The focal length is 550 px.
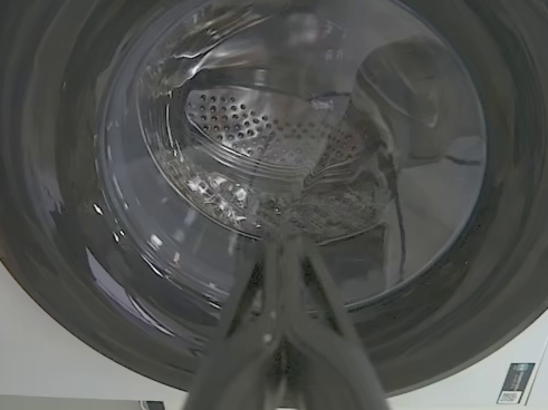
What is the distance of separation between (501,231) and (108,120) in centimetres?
33.8

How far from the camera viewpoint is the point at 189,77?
46.6 cm

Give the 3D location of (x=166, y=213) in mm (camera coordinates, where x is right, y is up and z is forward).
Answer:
(-102, -8, 531)

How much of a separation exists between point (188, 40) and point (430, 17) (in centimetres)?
18.6

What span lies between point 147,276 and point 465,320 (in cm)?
29.7

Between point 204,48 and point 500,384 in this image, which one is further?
point 500,384

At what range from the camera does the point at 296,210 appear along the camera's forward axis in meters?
0.528

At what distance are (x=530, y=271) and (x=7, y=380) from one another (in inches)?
23.53

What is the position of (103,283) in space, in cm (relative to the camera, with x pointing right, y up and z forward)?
(-15.7, -7.3, 51.1)

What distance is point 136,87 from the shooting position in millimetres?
456

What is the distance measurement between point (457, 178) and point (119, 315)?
330mm

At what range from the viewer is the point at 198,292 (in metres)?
0.548

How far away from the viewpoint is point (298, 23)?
17.00 inches

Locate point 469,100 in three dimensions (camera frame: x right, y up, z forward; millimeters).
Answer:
(150, 80, 420)

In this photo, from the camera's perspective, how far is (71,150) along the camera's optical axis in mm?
459

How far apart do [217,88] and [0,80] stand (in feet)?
0.543

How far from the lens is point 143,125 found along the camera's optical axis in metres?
0.480

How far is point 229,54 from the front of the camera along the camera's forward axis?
0.454 m

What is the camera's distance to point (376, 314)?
515 millimetres
